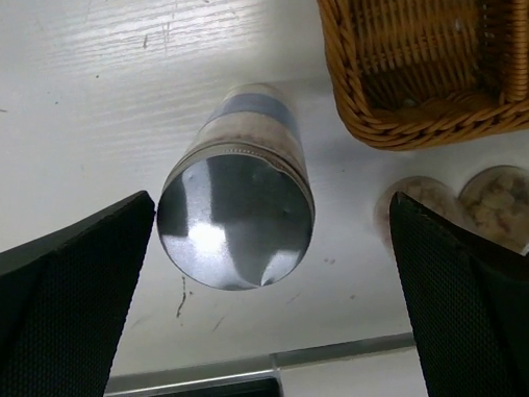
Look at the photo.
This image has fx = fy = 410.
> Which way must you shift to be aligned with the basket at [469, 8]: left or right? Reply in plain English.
It's right for the basket at [469, 8].
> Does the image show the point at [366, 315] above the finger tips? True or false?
False.
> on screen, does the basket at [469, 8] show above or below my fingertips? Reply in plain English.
The basket at [469, 8] appears above the fingertips in the photo.
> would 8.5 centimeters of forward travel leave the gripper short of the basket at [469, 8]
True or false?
true
